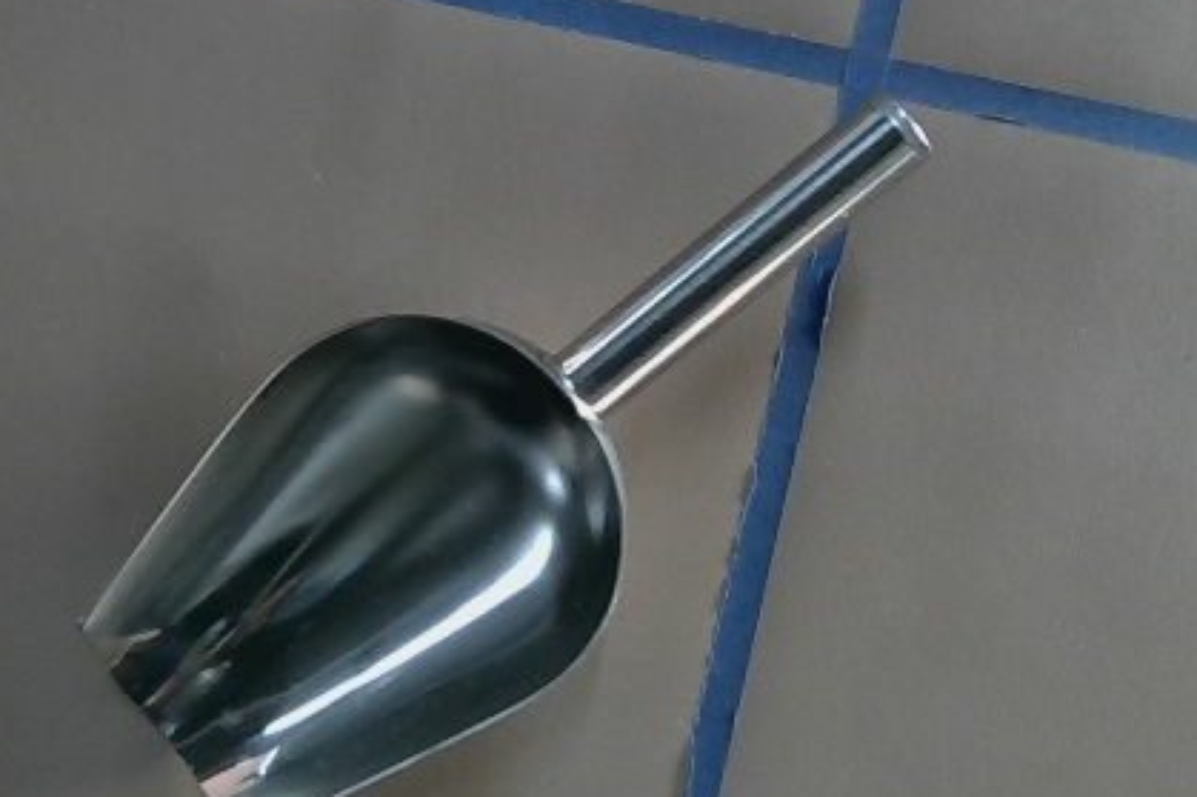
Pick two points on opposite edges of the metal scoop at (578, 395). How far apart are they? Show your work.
Actual size ~ 23.6 cm
Edges: (161, 727), (915, 128)
Size in the image = sqrt((915 - 161)**2 + (727 - 128)**2) = 963 px
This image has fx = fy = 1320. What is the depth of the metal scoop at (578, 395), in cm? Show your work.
Distance = focal length * actual size / size in the image = 1320 * 23.6 / 963 = 32.3 cm
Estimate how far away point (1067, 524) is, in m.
0.338
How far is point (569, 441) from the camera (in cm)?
30.2
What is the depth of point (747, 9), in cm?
34.3
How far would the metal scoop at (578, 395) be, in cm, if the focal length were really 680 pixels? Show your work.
Distance = focal length * actual size / size in the image = 680 * 23.6 / 963 = 16.7 cm
